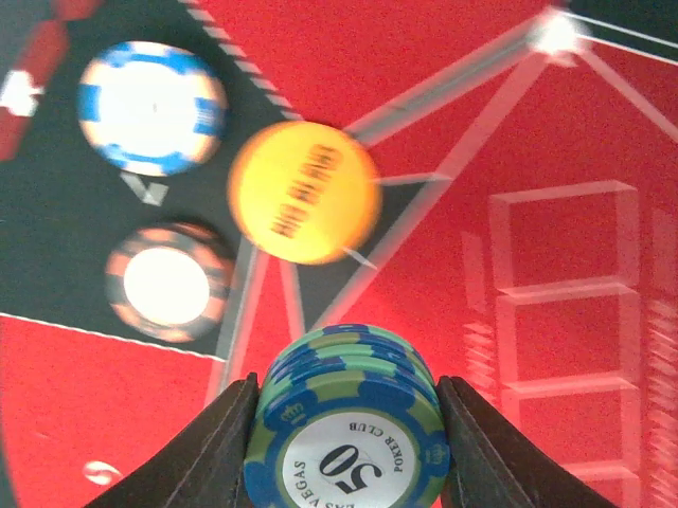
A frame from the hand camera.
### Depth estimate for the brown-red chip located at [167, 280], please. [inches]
5.6 inches

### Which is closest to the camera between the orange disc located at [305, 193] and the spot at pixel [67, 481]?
the orange disc located at [305, 193]

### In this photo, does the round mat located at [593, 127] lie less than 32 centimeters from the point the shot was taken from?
yes

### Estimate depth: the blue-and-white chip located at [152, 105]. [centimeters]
12.6 centimeters

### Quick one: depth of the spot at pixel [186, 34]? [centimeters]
13.9 centimeters

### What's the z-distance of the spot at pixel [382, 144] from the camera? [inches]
5.6 inches

